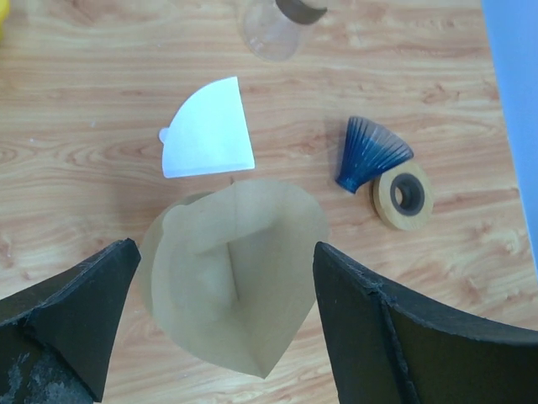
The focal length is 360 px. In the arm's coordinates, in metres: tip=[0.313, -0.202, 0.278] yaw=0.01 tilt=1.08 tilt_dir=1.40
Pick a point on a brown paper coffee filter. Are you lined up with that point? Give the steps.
Brown paper coffee filter: pixel (224, 275)
Spot straight below the gripper: (180, 252)
Error right in the image ≈ 0.033 m
Error up in the image ≈ -0.014 m
Image right, in the arm's axes = (cos(yaw), sin(yaw)) = (cos(0.01), sin(0.01)) = (1.000, 0.010)
Image up, in the arm's axes = (-sin(yaw), cos(yaw)) = (-0.010, 1.000)
Move = error right · image right + error up · image up = 0.033 · (1.000, 0.010) + (-0.014) · (-0.010, 1.000) = (0.033, -0.014) m
Goal = tip + move = (0.313, -0.202) + (0.033, -0.014) = (0.346, -0.216) m
Distance to move = √(0.033² + (-0.014)²) = 0.036 m
Lined up (within 0.02 m)? 0.036 ≥ 0.02, so no
